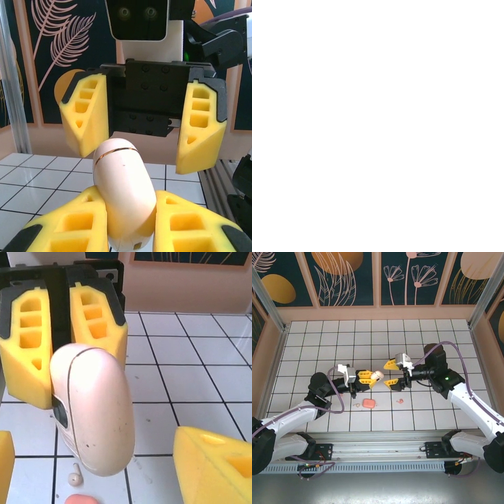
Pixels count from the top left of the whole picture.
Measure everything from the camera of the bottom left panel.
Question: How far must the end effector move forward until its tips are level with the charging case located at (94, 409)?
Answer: 0.6 cm

